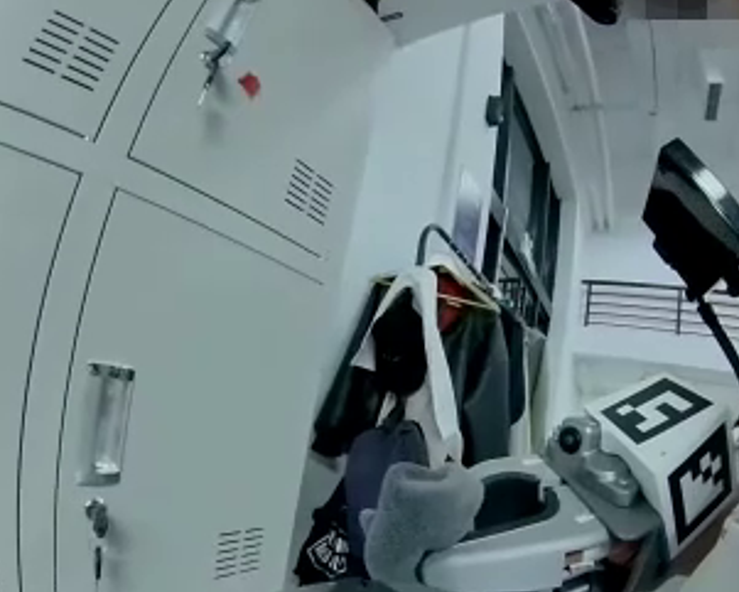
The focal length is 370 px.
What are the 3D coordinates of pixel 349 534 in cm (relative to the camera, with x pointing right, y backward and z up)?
(-4.7, -75.8, -56.2)

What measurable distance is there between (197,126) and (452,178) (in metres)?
1.64

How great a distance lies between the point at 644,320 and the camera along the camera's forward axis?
4717 mm

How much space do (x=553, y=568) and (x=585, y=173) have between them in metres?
6.24

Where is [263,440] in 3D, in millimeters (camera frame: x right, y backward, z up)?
(-125, -399, -165)

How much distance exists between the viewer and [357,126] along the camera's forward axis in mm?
554

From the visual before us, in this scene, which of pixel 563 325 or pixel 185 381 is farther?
pixel 563 325

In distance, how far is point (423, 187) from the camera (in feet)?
5.31

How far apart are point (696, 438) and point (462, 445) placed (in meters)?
0.89

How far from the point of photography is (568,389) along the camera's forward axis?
457.5cm

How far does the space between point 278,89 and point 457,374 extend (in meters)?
0.93

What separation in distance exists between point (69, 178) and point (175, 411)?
8.95 inches

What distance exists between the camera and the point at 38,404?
0.744ft

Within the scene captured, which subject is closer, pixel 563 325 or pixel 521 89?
pixel 521 89

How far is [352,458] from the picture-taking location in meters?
0.83

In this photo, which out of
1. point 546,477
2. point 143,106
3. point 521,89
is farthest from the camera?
point 521,89

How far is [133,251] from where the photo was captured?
30.4cm

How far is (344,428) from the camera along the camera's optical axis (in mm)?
1010

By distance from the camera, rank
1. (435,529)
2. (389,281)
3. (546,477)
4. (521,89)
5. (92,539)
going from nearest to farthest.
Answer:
(435,529) < (546,477) < (92,539) < (389,281) < (521,89)

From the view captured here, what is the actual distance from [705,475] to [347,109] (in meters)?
0.57

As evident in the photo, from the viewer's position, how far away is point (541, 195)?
4.78 m

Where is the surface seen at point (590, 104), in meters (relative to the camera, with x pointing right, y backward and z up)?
(2.686, -4.292, 2.527)
